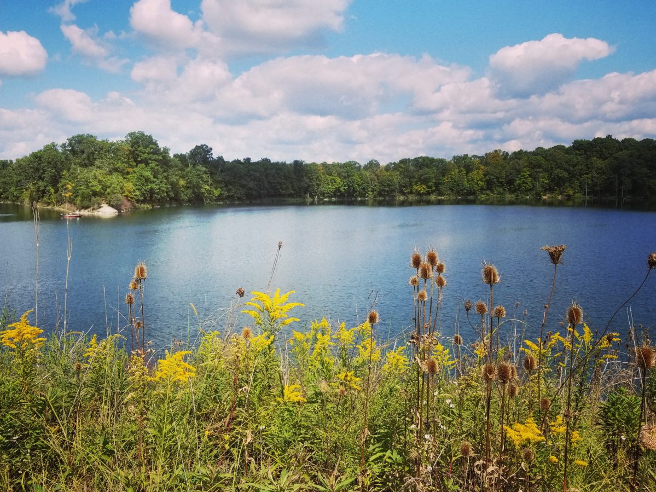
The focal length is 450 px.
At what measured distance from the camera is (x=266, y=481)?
8.32 ft

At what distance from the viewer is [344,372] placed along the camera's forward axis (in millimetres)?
3520

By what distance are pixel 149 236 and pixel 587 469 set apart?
140 ft

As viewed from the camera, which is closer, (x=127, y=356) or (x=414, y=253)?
(x=414, y=253)

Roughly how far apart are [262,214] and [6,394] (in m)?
73.9

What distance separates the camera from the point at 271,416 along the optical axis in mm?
3240

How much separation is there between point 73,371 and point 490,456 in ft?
13.0

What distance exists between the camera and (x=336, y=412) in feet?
10.1

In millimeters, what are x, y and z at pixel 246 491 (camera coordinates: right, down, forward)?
(-501, 1502, 2673)

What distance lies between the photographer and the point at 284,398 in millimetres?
3268

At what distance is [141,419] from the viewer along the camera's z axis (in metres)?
2.78

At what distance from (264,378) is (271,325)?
0.44 metres

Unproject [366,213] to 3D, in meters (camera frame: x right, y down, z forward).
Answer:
(6.30, -5.35, 76.15)

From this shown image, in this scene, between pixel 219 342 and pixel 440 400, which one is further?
pixel 219 342

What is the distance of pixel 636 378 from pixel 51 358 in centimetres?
830

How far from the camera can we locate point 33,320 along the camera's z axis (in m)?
13.0

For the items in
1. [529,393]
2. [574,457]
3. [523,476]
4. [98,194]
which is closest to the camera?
[523,476]

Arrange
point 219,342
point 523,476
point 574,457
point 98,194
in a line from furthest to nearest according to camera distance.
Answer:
point 98,194 → point 219,342 → point 574,457 → point 523,476

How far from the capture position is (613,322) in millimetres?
14626

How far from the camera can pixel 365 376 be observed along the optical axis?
3.92 m

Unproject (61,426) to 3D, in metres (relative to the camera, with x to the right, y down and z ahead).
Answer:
(-1.85, 1.25, 2.96)

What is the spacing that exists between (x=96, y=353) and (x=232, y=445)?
142 centimetres

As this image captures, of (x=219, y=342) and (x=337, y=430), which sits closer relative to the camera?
(x=337, y=430)
